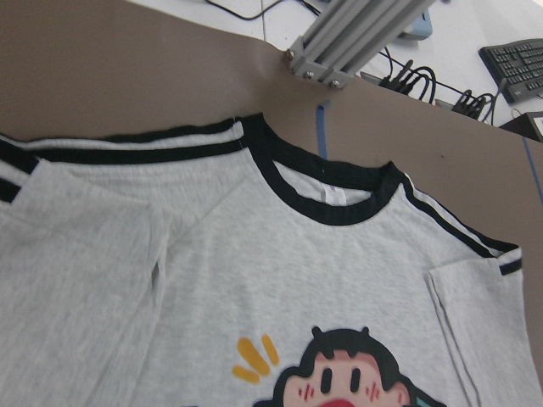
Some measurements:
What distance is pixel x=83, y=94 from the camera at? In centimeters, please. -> about 28.3cm
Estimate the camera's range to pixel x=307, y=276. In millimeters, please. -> about 322mm
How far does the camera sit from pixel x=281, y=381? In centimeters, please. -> about 28.0cm
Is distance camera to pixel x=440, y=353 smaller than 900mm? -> yes
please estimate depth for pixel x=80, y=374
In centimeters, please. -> about 22.2cm
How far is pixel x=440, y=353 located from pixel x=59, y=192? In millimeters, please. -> about 344mm
